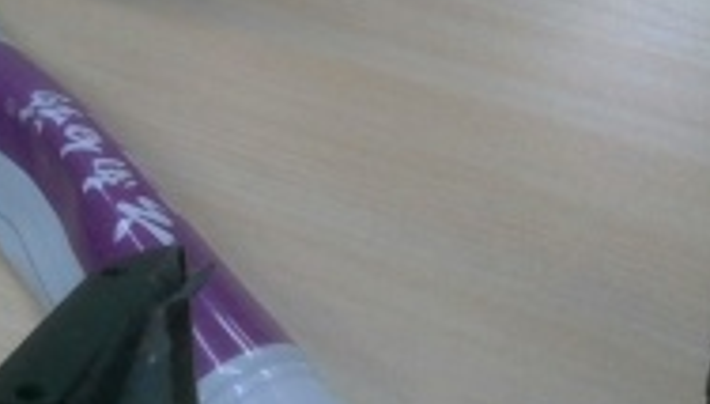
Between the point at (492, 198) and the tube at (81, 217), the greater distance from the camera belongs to the point at (492, 198).
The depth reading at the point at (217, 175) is 196 millimetres.
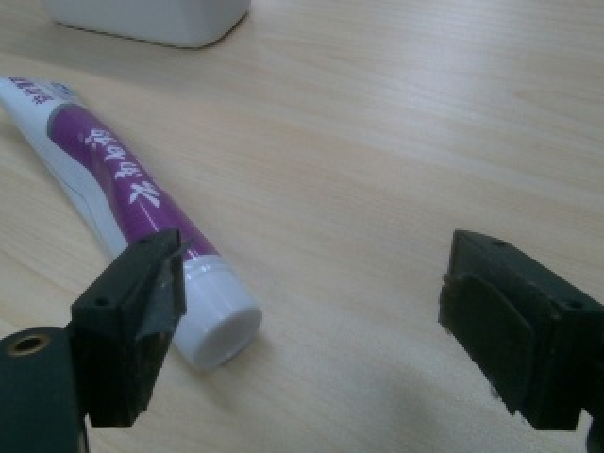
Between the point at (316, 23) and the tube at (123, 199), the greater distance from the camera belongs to the point at (316, 23).
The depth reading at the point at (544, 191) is 174 millimetres.
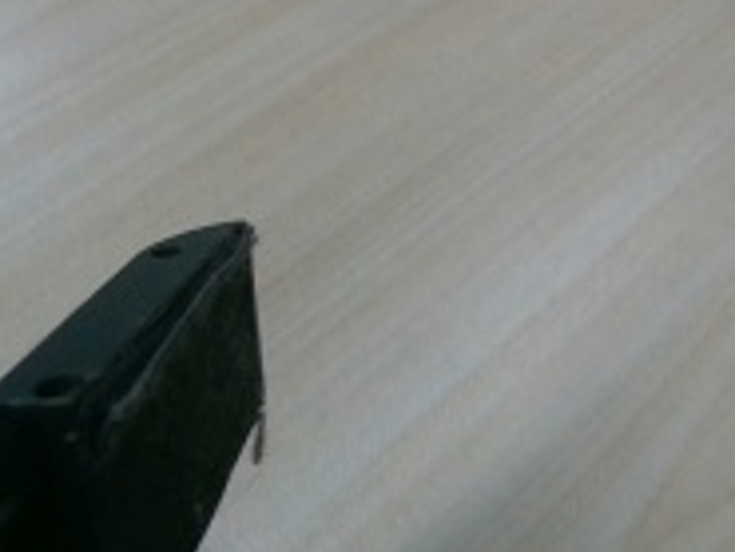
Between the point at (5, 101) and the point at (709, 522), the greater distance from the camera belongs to the point at (5, 101).
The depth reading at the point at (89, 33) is 217 millimetres.
